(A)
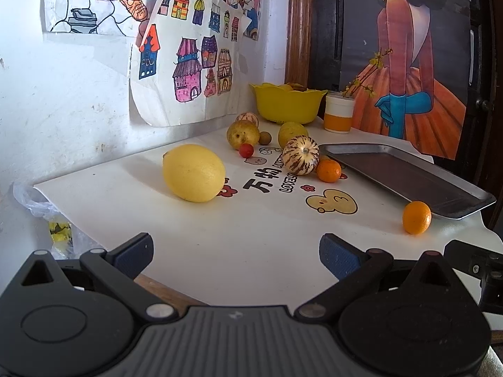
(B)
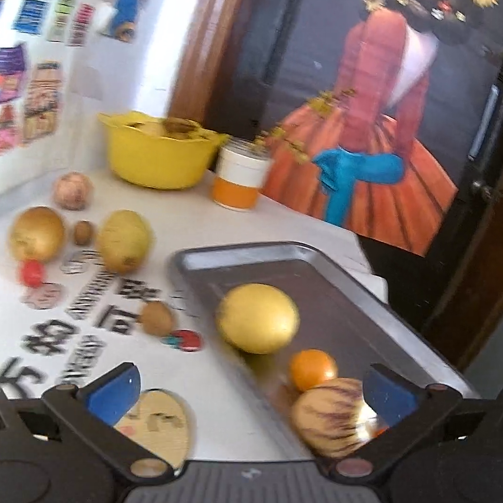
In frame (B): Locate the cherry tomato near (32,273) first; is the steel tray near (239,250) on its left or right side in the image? right
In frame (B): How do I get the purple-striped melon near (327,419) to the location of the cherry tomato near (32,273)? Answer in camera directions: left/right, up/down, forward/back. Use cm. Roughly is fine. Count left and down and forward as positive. [22, -9, 6]
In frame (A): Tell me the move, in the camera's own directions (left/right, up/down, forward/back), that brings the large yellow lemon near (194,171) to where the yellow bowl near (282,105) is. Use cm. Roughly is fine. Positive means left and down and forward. [-15, -17, 39]
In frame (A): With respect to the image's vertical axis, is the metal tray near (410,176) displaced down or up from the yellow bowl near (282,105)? down
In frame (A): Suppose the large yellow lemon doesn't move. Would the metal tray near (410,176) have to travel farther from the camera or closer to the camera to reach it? closer
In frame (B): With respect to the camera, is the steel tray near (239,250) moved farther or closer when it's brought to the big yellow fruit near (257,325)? closer
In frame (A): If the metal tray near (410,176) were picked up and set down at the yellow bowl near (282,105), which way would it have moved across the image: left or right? left
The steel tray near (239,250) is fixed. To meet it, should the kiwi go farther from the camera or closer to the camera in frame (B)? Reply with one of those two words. farther
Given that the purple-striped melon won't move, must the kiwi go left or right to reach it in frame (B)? right
